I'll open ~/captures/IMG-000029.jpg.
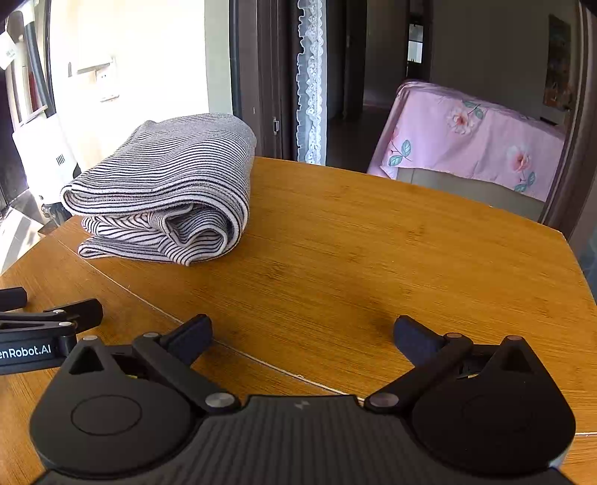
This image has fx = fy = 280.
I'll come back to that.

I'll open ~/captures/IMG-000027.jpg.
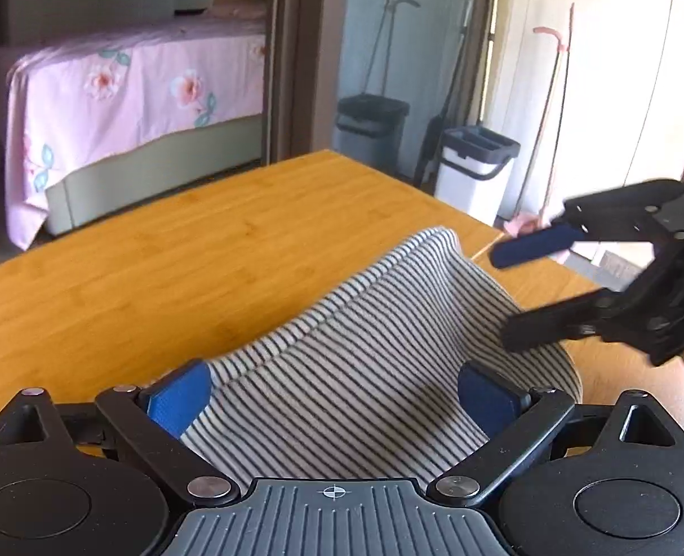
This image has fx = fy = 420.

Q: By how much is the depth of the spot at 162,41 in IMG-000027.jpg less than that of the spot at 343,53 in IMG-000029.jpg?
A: 132.9 cm
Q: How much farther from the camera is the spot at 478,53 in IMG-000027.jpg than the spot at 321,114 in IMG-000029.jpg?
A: 52.8 cm
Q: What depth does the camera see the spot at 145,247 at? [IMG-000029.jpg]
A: roughly 19.1 cm
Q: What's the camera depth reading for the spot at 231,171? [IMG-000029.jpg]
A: roughly 19.3 cm
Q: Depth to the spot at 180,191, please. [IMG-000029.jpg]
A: roughly 16.8 cm
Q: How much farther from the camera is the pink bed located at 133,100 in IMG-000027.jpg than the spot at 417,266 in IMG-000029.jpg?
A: 83.5 cm
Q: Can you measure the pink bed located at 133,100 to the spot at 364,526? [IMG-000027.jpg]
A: roughly 127.4 cm
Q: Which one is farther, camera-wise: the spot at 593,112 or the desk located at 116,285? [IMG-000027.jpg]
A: the spot at 593,112
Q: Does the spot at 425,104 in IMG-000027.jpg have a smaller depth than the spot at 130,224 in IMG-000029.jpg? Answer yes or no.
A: no
